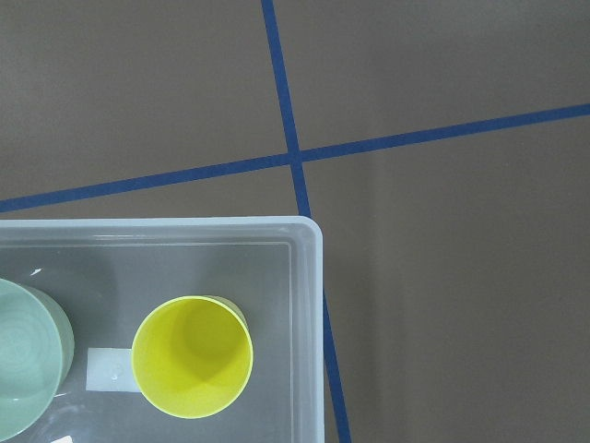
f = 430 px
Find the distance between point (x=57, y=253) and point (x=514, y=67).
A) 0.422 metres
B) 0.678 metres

A)

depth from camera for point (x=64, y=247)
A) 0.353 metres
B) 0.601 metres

A)

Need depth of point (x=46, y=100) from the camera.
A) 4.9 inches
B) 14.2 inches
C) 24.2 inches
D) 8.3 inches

B)

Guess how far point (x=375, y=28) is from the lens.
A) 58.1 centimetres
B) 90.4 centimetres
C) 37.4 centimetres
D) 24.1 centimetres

C)

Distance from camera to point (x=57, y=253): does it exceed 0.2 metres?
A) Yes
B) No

A)

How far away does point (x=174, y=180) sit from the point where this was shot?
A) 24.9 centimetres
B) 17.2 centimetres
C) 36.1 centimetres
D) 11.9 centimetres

C)

